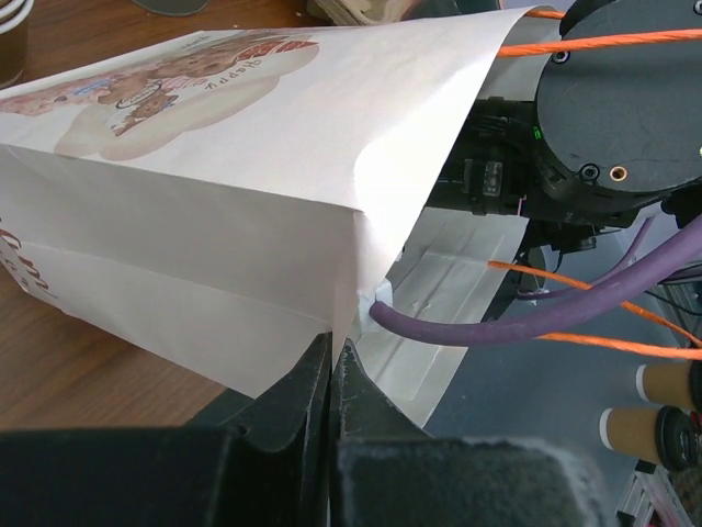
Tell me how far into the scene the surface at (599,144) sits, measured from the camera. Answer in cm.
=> ~12.7 cm
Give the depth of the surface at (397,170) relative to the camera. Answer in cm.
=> ~12.3 cm
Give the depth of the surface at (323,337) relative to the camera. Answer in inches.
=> ~5.2 in
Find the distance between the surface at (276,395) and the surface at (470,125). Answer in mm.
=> ~159 mm
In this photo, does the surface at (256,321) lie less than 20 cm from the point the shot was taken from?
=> Yes
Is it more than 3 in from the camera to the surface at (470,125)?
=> Yes
